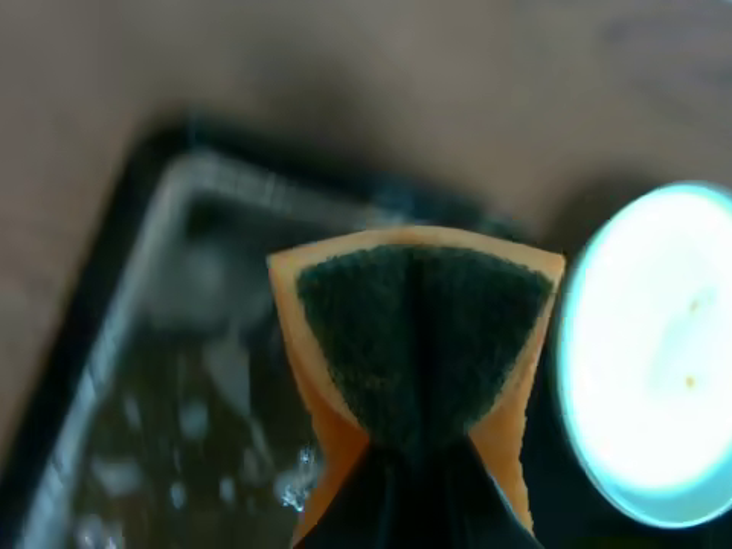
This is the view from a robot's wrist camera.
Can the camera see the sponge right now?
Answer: yes
